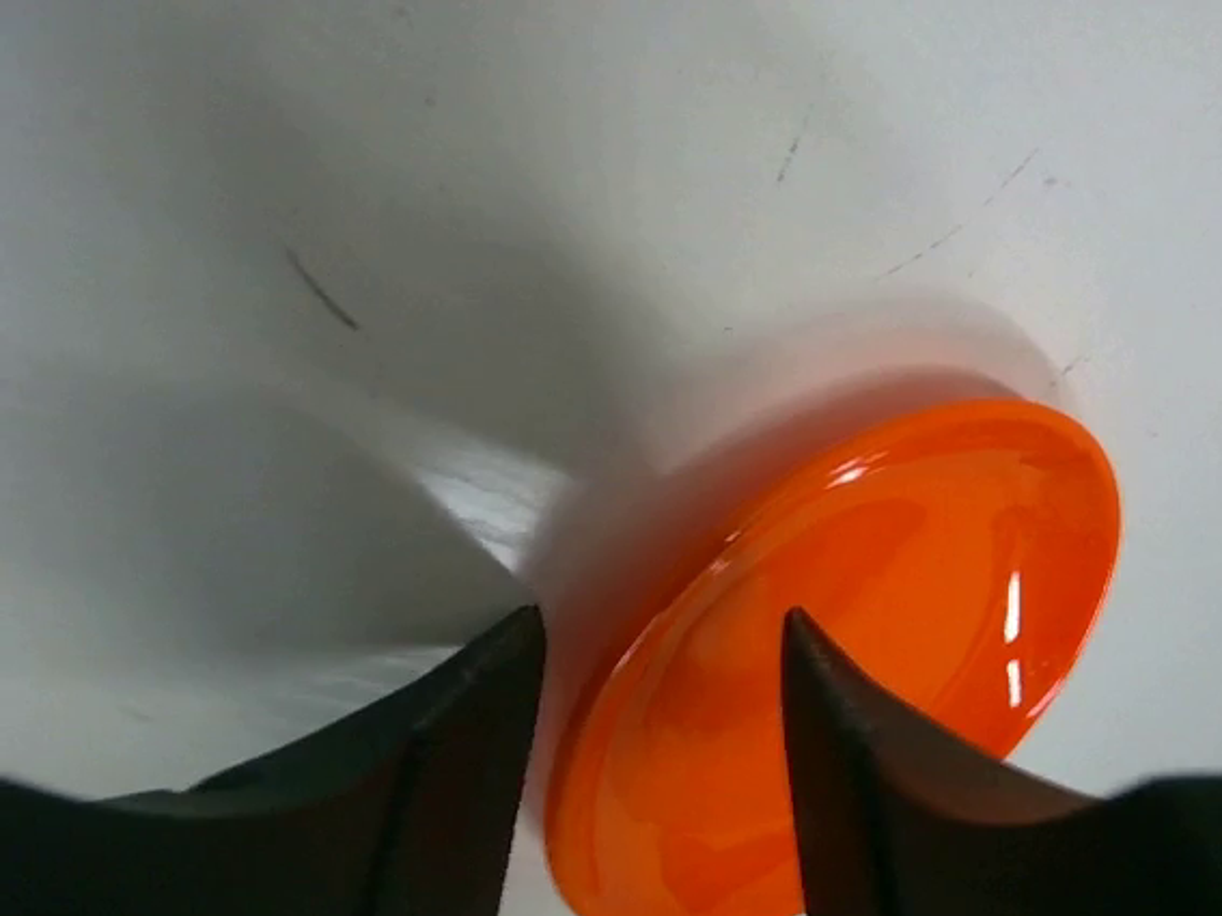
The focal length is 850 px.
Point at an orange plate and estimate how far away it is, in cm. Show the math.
Pixel: (945, 539)
Endpoints: (554, 877), (1105, 455)
Size in pixels = √((1105 − 554)² + (877 − 455)²) = 694 px
Actual size ≈ 14.4 cm
Distance = focal length × actual size / size in pixels = 850 × 14.4 / 694 = 17.6 cm
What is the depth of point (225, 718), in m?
0.128
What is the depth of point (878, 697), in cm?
10.1
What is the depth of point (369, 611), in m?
0.131
